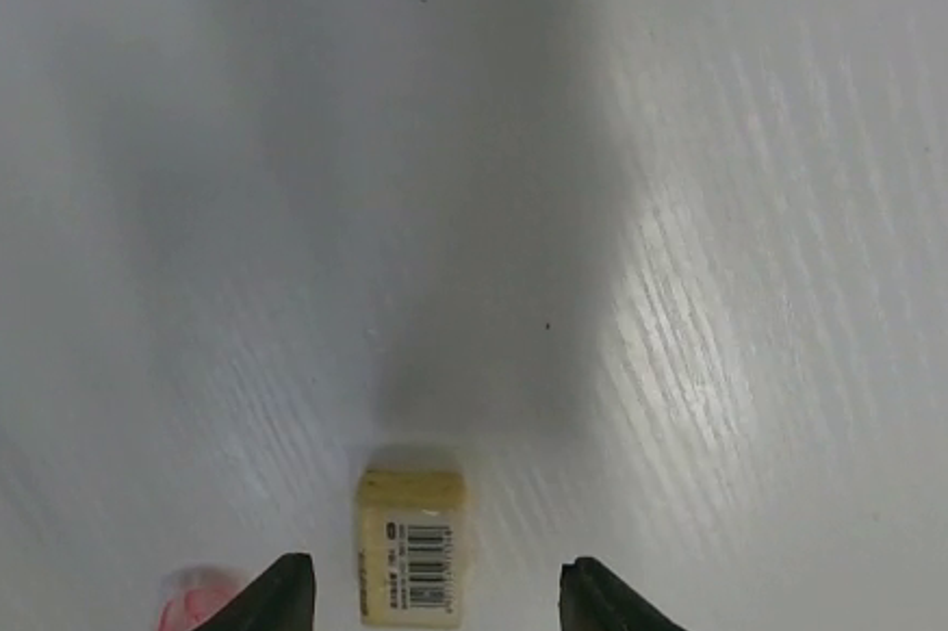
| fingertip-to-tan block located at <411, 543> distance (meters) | 0.03 |
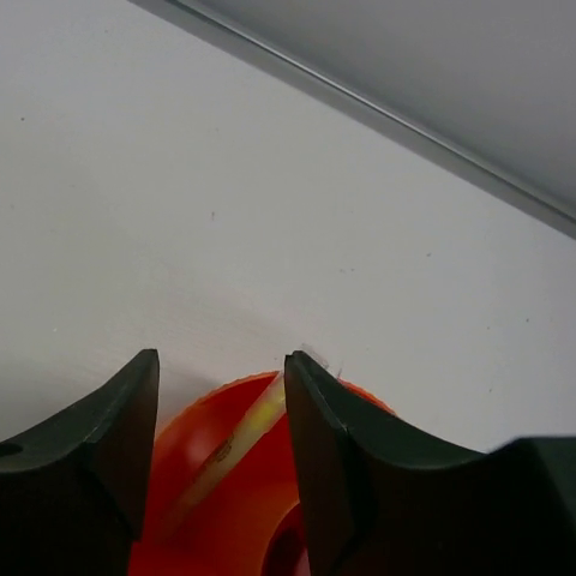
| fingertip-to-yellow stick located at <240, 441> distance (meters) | 0.04 |
